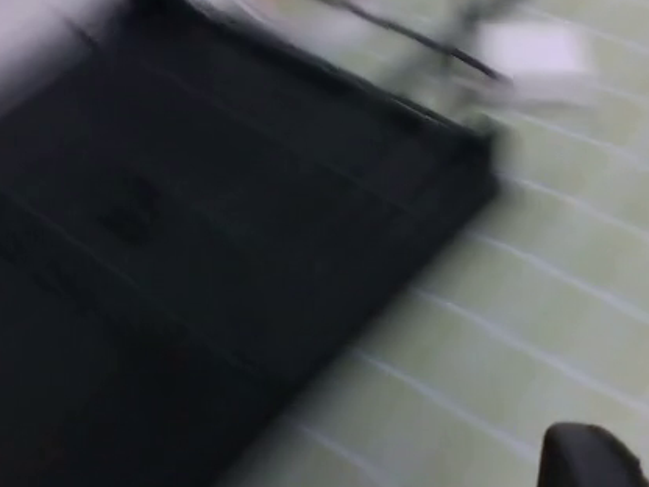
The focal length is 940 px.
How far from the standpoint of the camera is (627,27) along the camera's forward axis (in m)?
0.658

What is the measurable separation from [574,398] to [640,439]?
34 millimetres

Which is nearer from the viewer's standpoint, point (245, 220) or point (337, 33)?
point (245, 220)

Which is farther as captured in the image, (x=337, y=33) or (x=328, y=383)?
(x=337, y=33)

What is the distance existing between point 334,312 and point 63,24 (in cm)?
32.2

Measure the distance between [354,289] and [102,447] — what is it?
143 millimetres

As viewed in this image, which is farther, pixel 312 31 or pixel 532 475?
pixel 312 31

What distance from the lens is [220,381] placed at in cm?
44.1

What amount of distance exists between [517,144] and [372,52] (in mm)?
145

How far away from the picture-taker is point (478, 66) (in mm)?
617

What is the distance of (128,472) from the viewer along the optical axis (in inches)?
16.31

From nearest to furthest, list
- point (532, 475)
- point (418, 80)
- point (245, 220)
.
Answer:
1. point (532, 475)
2. point (245, 220)
3. point (418, 80)

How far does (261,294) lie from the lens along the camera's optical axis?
476 mm

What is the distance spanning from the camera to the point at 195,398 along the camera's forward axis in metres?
0.436

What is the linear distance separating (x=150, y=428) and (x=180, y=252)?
115 mm

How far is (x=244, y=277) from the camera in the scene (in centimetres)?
48.9

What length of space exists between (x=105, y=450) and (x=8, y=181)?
214 millimetres

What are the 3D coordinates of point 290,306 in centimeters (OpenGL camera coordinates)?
(-1.7, -3.1, -46.6)

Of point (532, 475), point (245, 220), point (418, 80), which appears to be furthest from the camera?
point (418, 80)

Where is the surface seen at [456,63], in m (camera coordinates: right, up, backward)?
(0.089, 0.122, -0.645)

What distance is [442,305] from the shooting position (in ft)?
1.618

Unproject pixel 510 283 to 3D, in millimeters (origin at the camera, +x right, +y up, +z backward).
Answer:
(97, -21, -498)

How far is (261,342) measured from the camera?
452mm
